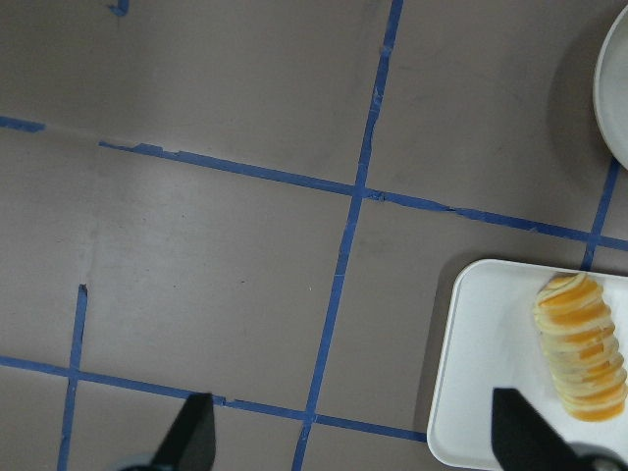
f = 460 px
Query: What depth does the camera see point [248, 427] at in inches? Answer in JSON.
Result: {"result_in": 18.6}
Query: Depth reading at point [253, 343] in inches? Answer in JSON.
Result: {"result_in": 18.0}
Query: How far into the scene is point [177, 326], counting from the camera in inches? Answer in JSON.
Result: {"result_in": 17.9}
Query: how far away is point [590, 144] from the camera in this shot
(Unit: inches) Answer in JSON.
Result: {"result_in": 17.0}
